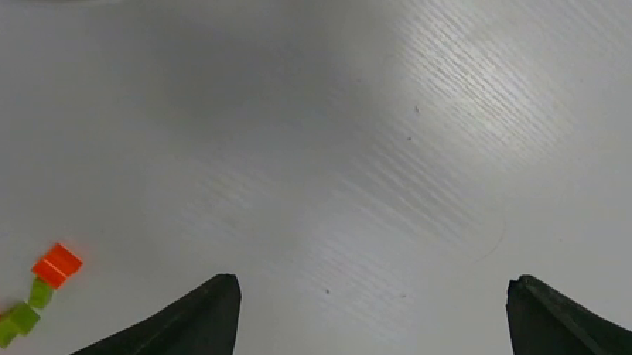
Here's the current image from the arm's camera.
To line up with the gripper, the orange lego at (58, 265) must be moved to the right in this image.
To be in the horizontal centre of the wrist-camera image, the lime-green lego at (40, 293) would need to be nudged to the right.
